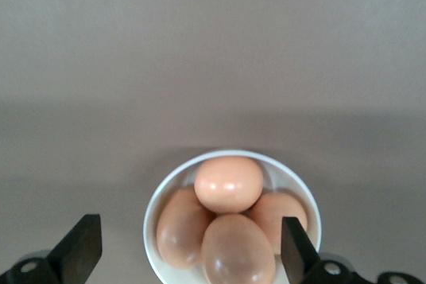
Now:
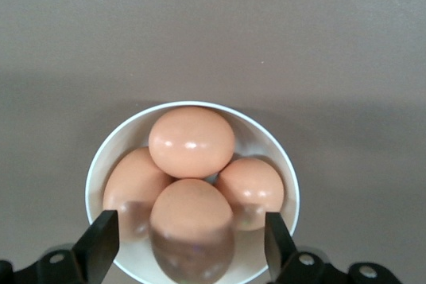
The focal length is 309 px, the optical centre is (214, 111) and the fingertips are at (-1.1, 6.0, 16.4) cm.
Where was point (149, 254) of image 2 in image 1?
[200, 278]
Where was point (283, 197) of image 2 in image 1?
[307, 224]
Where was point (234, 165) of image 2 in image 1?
[265, 199]
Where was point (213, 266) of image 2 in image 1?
out of view
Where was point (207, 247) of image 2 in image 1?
[252, 271]
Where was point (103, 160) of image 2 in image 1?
[156, 201]
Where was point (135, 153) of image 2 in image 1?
[181, 193]
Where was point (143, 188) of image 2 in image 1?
[191, 224]
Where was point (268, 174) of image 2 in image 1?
[293, 206]
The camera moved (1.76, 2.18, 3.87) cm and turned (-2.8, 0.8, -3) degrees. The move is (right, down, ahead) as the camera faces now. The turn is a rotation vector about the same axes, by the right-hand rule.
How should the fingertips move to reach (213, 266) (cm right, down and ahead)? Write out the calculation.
Match in image 1: out of view, so can't triangulate
Depth ≈ 14.9 cm
Right of the camera = (x - centre x) · depth / focal length = (213 - 214) · 14.9 / 309 = 0.0 cm
Down from the camera = (y - centre y) · depth / focal length = (266 - 111) · 14.9 / 309 = 7.5 cm
From the fingertips = (right, down, depth) - fingertips = (0.0, 7.5, 14.9) - (-1.1, 6.0, 16.4) = (1.1, 1.5, -1.5) cm
Would closing now pinch that exact spot? maybe
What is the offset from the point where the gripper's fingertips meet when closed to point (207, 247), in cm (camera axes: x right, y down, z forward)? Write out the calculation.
Match in image 1: (252, 271)
Lens distortion: small
Corrected for the turn = (252, 271) rotated by (2.8, -0.8, 3) degrees = (239, 254)
Disparity in x = 239 - 207 = 32 px
Pixels from centre = 239 - 214 = 25 px
Depth = (focal length · move right - pixels from centre · move ahead) / disparity = (309 · 1.76 - 25 · 3.87) / 32 = (543.84 - 96.75) / 32 = 447.09 / 32 = 14.0 cm
Right of the camera = (x - centre x) · depth / focal length = (207 - 214) · 14.0 / 309 = -0.3 cm
Down from the camera = (y - centre y) · depth / focal length = (247 - 111) · 14.0 / 309 = 6.2 cm
From the fingertips = (right, down, depth) - fingertips = (-0.3, 6.2, 14.0) - (-1.1, 6.0, 16.4) = (0.8, 0.2, -2.4) cm
Would closing now pinch that exact spot? yes
